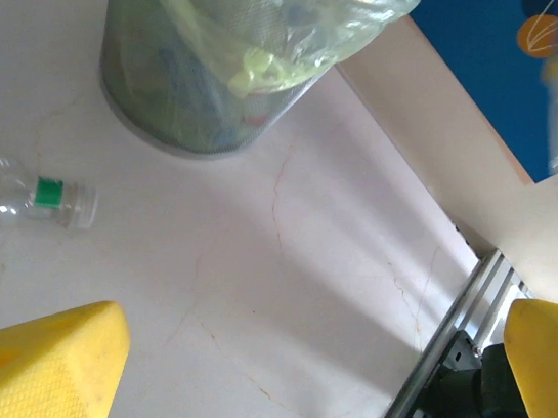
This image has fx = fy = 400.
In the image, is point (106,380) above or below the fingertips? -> Point (106,380) appears below the fingertips in the image.
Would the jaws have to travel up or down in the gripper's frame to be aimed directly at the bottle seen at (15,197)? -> Go down.
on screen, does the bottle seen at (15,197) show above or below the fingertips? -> The bottle seen at (15,197) appears above the fingertips in the frame.
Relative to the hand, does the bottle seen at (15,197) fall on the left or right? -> Left!
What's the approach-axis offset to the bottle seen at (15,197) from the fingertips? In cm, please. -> Estimated 20.6 centimeters.
